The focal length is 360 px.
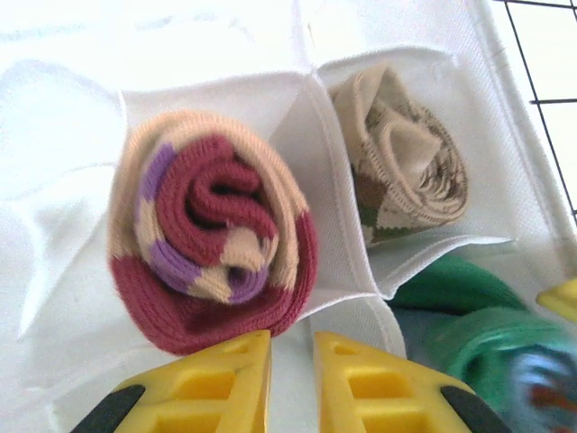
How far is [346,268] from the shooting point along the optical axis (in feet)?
0.393

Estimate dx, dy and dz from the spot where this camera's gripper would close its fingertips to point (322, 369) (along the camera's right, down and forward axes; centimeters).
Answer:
(0.6, -0.3, -2.1)

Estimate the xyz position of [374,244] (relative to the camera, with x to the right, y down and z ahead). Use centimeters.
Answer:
(3.4, 1.0, 14.0)

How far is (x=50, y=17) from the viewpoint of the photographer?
0.604 ft

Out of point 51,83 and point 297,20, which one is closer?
point 51,83

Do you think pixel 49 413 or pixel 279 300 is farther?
pixel 49 413

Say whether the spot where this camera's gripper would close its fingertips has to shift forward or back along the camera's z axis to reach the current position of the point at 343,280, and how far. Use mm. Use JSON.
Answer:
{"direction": "forward", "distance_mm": 26}

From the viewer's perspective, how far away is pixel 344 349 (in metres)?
0.080

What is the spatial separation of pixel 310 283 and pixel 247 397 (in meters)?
0.041

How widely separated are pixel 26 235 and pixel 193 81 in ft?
0.382

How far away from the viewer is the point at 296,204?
98 mm

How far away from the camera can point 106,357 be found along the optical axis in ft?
0.537

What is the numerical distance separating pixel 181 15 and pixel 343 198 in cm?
16.5

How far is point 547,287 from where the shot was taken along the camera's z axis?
13.3 centimetres

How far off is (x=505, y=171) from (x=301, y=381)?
0.139m

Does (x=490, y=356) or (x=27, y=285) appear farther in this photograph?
(x=27, y=285)

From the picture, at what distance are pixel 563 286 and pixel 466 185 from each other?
0.048m

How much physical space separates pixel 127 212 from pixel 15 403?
4.78 inches

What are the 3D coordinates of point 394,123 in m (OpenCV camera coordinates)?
(0.035, -0.031, 0.116)

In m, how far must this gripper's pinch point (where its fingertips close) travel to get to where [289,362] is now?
0.102

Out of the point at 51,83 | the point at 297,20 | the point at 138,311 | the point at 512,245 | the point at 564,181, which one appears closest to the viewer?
the point at 138,311

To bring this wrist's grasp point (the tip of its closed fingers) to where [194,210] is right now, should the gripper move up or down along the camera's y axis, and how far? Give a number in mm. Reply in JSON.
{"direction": "up", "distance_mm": 36}

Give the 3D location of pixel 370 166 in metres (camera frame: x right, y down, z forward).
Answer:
(0.027, -0.017, 0.116)

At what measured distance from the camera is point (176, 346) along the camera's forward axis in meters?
0.089

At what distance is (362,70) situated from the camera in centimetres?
11.5

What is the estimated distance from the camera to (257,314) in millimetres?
92

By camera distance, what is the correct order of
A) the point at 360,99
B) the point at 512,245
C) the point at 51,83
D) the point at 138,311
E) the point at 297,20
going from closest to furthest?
the point at 138,311 < the point at 360,99 < the point at 512,245 < the point at 51,83 < the point at 297,20
